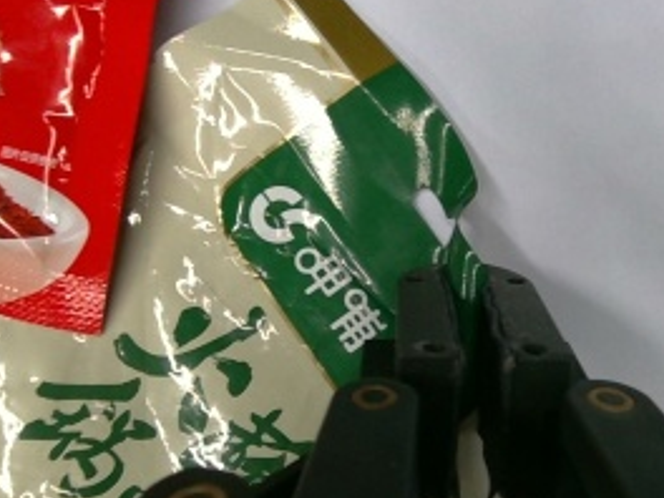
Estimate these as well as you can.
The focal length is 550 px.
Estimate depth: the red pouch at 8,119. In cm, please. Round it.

11 centimeters

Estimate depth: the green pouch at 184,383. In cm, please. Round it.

11 centimeters

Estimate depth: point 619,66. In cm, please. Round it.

11 centimeters

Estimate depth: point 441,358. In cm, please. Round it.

7 centimeters

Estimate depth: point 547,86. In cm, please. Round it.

11 centimeters

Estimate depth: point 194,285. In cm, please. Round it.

12 centimeters

